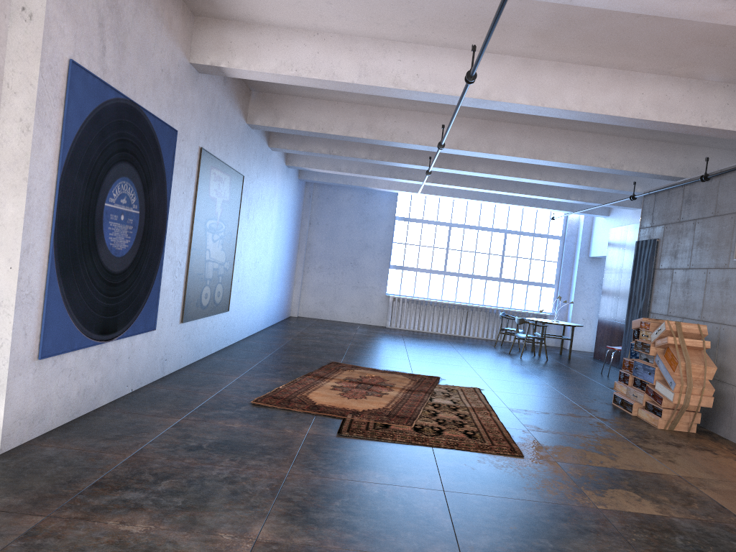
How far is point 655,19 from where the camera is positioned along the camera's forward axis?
5.60 metres

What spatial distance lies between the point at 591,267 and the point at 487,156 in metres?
7.96

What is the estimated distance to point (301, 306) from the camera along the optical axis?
675 inches

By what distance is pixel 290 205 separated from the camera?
48.1 ft

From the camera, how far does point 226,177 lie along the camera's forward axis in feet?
28.9

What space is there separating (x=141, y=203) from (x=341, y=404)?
283 centimetres

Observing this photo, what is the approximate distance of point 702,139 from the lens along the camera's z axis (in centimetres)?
939

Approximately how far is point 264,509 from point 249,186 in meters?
7.43

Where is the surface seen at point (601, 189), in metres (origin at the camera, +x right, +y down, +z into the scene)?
(3.82, -1.86, 11.77)

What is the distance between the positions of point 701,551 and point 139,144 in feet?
17.9

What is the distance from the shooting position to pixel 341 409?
656cm

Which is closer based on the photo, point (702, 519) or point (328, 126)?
point (702, 519)

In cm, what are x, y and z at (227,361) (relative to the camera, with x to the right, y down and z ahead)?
(-229, 99, 871)

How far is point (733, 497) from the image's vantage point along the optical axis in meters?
5.16

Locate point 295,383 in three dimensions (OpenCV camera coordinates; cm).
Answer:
(-119, 112, 760)

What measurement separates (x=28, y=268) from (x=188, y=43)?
354 cm

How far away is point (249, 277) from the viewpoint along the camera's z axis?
36.8 ft

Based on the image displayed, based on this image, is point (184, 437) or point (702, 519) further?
point (184, 437)

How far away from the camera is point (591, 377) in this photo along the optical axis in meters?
11.6

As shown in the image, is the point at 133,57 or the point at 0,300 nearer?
the point at 0,300

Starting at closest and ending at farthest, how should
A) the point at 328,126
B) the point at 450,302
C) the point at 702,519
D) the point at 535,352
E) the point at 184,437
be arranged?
the point at 702,519
the point at 184,437
the point at 328,126
the point at 535,352
the point at 450,302

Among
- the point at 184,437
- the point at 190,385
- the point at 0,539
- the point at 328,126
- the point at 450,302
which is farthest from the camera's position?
the point at 450,302

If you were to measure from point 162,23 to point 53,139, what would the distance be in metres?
2.20
